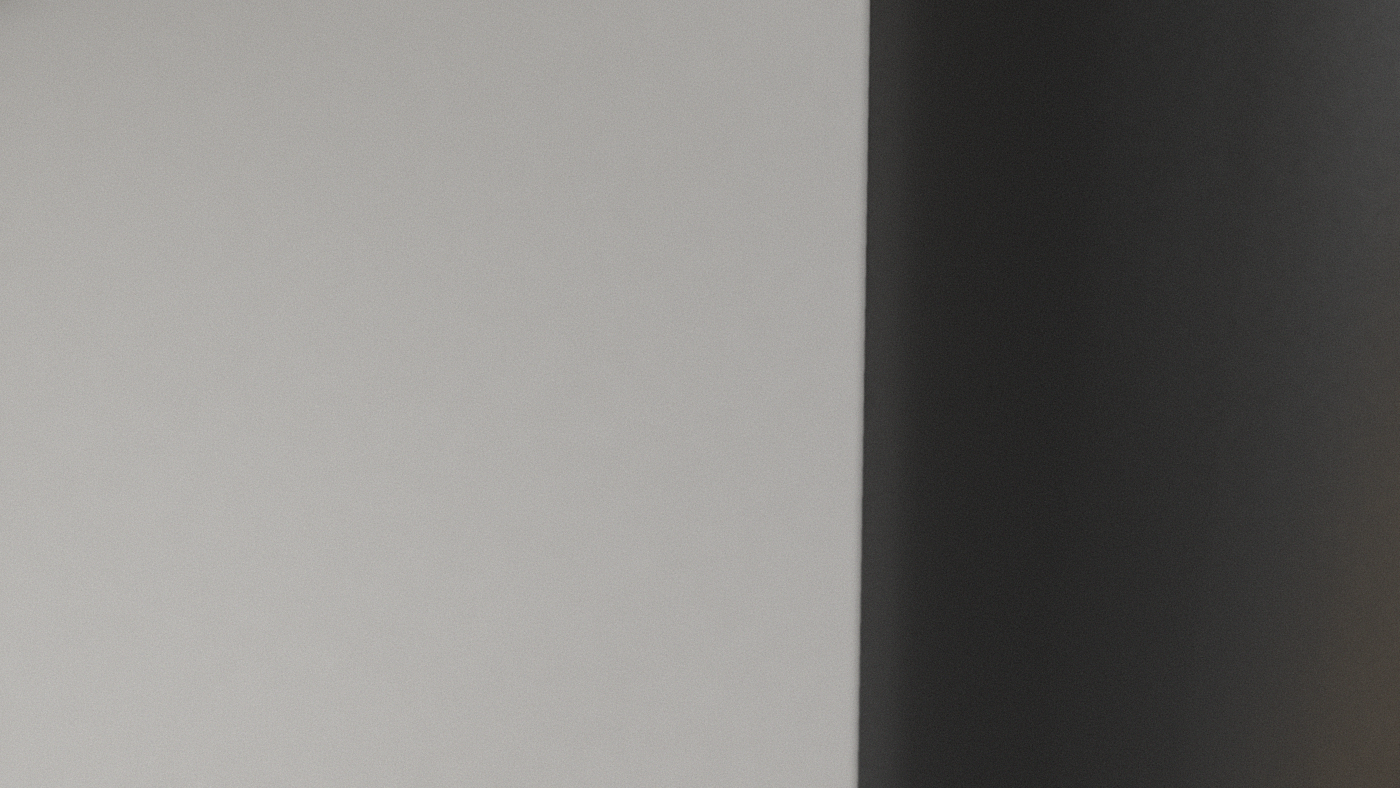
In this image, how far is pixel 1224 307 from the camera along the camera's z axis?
181 millimetres

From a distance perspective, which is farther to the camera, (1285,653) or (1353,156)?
(1285,653)

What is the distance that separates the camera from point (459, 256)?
8.308 ft

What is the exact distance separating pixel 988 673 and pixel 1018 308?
40 mm

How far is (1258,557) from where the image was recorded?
195mm

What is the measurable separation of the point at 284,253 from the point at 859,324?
2.099ft

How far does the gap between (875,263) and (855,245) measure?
2.360m

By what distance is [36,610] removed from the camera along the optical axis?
2.053 metres

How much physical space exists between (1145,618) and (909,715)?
3.4cm

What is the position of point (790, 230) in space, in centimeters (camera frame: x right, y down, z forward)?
(10.2, -18.4, 258.4)

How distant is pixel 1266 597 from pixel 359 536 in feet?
6.501

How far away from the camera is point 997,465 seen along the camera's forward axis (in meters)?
0.200

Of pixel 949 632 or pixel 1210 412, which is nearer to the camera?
pixel 1210 412

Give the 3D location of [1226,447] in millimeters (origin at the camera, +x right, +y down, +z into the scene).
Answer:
(43, 4, 188)

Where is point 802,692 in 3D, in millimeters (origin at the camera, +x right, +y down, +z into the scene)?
(88, 257, 1979)

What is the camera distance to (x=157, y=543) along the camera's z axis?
2.130 m

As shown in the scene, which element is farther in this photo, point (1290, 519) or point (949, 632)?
point (949, 632)

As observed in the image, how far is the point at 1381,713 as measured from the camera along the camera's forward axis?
0.683 ft

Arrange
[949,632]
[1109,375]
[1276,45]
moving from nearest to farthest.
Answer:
[1276,45] < [1109,375] < [949,632]

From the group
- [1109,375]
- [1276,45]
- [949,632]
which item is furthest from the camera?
[949,632]

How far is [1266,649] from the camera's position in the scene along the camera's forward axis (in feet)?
0.658

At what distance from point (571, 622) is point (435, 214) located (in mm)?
712

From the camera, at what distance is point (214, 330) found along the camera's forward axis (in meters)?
2.411
